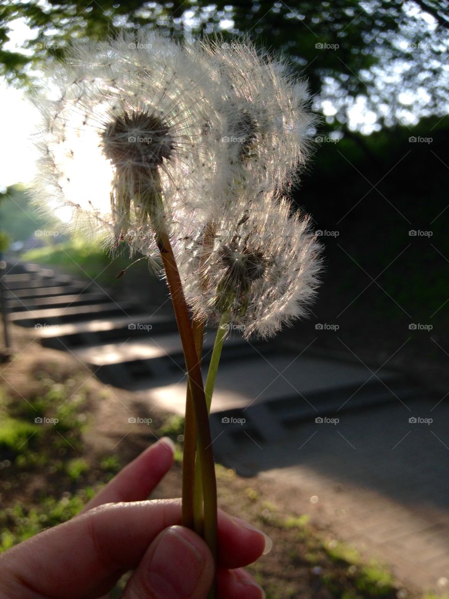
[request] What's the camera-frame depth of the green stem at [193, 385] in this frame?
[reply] 14.5 centimetres
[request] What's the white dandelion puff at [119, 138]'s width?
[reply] 4.5 centimetres
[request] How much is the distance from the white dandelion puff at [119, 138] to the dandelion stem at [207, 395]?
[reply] 6.2 centimetres
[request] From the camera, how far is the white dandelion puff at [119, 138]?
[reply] 13.9 centimetres
